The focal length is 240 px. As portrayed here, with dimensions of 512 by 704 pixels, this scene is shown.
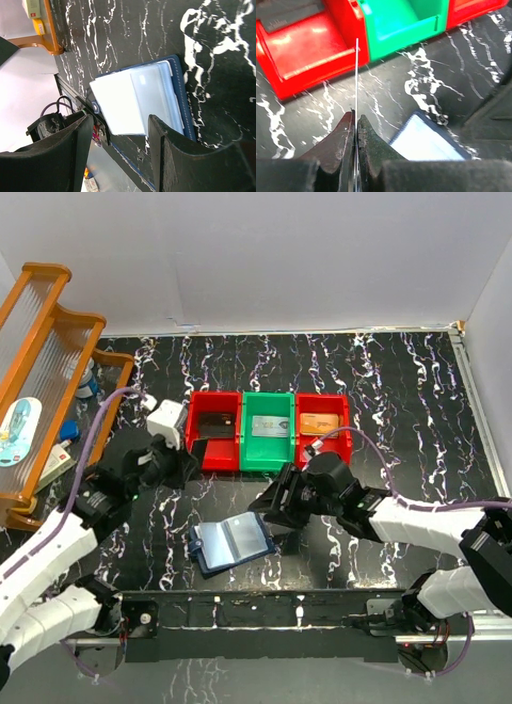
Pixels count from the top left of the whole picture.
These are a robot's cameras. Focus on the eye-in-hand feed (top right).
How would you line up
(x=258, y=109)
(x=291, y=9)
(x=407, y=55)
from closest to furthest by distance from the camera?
(x=258, y=109) < (x=291, y=9) < (x=407, y=55)

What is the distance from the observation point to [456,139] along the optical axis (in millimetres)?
350

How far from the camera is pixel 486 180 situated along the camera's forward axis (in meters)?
0.03

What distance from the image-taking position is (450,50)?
37.5cm

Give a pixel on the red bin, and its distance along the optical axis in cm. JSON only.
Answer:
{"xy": [295, 74], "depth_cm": 25.5}

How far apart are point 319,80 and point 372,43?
0.08 metres

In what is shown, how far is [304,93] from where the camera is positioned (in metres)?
0.30

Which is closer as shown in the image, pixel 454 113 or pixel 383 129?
pixel 383 129

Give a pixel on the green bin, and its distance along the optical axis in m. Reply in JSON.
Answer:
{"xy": [405, 33], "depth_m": 0.307}

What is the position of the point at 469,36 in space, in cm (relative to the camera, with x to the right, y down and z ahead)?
(13.4, -9.5, 39.0)

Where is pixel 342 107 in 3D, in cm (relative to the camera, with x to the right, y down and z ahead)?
(-5.6, 1.4, 31.1)

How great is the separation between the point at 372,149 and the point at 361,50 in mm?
210

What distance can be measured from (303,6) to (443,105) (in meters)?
0.24

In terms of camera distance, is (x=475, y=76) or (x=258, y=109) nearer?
(x=258, y=109)

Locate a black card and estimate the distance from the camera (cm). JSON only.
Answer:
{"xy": [282, 0], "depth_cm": 29.8}

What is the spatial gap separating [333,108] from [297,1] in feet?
0.49

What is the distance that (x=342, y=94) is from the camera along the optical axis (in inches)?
12.36

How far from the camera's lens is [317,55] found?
12.12 inches

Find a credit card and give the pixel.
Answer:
[357, 79]

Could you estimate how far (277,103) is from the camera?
0.943 ft

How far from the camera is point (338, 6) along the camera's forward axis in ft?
0.94
